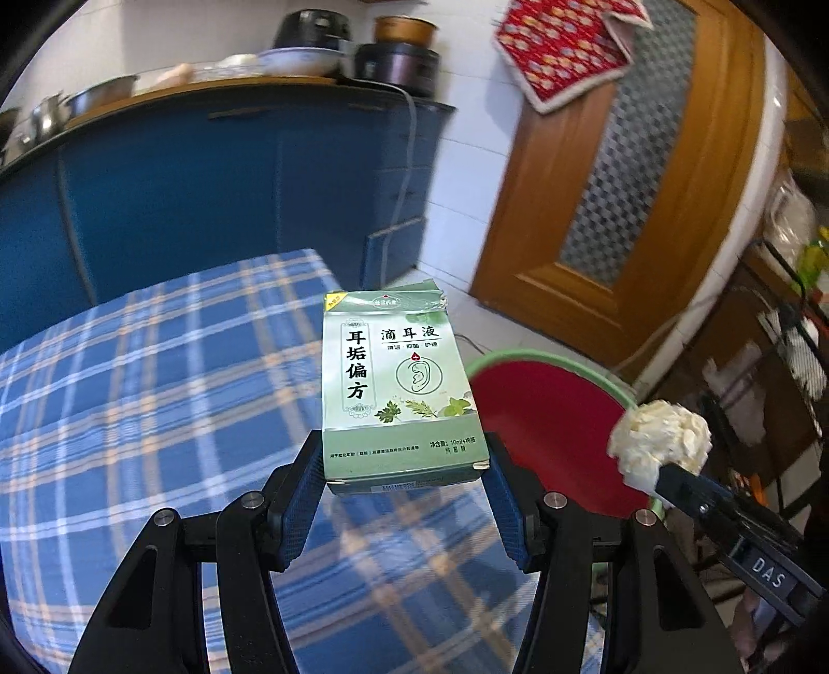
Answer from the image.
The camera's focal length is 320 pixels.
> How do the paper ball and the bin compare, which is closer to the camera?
the paper ball
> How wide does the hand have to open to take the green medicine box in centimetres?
about 5.5 cm
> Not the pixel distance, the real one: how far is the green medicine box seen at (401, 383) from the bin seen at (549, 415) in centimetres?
about 33.2 cm
